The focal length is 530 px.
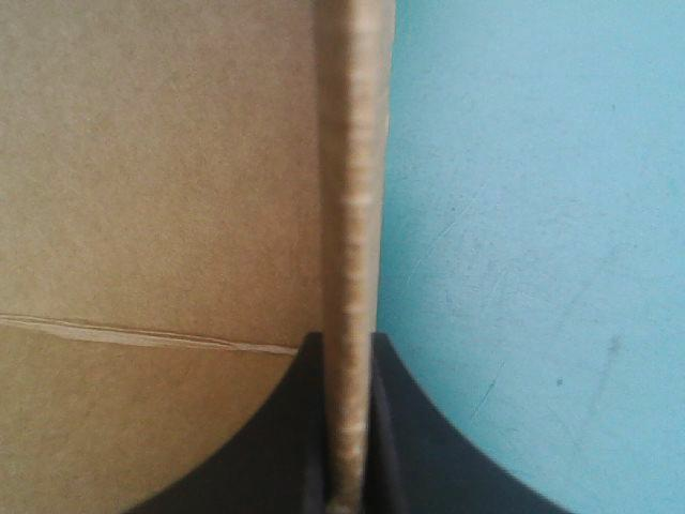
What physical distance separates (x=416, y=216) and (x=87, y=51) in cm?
21.0

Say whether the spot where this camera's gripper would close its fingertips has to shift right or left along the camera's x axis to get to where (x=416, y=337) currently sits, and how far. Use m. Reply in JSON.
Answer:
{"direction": "right", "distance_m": 0.044}

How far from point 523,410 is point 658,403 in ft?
0.239

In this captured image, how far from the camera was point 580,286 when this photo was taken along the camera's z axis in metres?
0.315

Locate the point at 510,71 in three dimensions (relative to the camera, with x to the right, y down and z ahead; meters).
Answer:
(0.110, -0.105, 0.347)

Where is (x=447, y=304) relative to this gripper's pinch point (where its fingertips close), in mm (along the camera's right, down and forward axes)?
(64, 12, 201)

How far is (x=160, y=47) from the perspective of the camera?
0.188 metres

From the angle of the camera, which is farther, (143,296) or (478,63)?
(478,63)

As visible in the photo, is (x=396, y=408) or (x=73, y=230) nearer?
(x=396, y=408)

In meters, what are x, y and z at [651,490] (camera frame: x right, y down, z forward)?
(0.168, 0.141, 0.289)

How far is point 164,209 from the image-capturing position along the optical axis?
20.6 cm

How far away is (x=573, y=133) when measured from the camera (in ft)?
1.095

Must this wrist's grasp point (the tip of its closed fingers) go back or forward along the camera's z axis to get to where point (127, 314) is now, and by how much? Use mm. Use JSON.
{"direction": "forward", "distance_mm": 97}

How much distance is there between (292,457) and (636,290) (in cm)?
29.8

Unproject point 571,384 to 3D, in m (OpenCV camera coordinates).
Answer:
(0.131, 0.088, 0.305)

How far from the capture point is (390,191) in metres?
0.343

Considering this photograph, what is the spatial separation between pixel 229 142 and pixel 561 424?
24.2 centimetres

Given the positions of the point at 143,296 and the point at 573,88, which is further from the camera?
the point at 573,88

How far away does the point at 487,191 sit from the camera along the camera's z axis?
334 millimetres

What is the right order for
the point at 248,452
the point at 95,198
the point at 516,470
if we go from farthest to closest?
the point at 516,470, the point at 95,198, the point at 248,452

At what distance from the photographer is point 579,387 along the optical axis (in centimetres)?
30.4

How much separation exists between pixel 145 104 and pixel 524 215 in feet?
0.758

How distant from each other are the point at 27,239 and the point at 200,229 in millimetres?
67

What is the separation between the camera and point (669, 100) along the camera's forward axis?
330 mm

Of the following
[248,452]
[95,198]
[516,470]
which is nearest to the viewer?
[248,452]

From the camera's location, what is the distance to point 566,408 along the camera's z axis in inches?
11.93

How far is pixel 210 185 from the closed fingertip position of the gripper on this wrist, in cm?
10.8
